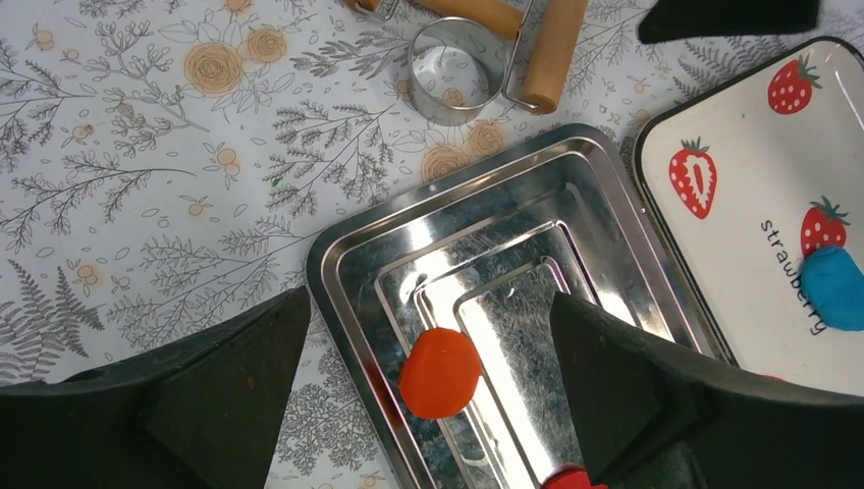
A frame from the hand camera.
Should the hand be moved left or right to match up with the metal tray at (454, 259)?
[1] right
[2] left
1
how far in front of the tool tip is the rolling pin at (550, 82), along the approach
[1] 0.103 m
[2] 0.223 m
2
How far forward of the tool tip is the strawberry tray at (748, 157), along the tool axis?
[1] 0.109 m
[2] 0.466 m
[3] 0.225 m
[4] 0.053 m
3
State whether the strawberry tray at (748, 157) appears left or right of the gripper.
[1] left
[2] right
2
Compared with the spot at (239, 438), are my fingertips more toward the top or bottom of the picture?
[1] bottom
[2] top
2
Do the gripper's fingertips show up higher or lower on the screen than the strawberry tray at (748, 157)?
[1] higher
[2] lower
2
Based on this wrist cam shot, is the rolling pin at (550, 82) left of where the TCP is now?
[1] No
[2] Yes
1
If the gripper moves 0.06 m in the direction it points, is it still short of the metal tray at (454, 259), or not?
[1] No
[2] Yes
2
